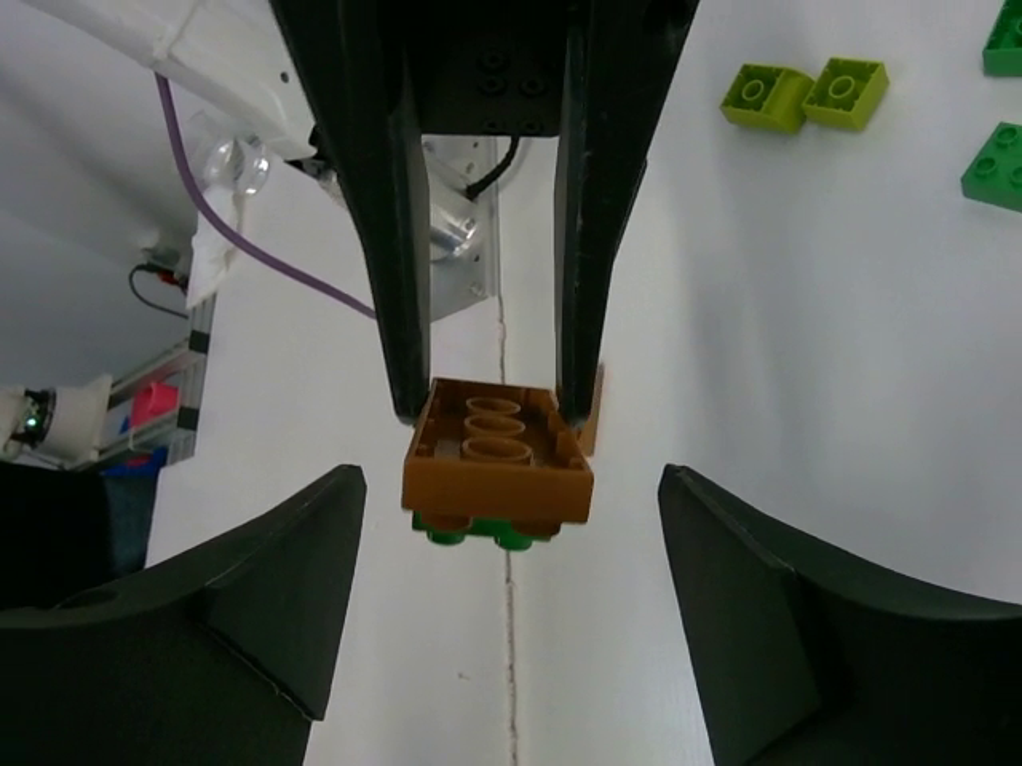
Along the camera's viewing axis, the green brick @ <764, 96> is 39 cm out.
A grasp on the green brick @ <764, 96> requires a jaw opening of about 5 cm.
